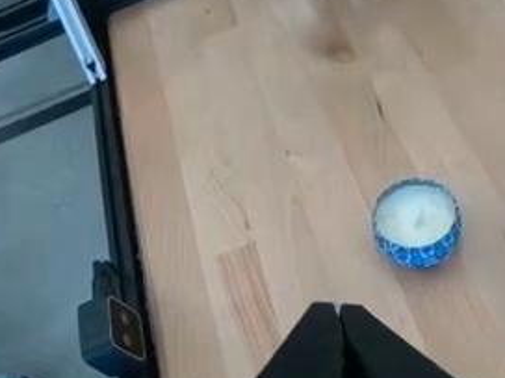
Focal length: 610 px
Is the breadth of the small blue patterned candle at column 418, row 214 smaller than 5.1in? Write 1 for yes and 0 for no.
1
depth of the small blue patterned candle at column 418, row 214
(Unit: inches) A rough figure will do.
17
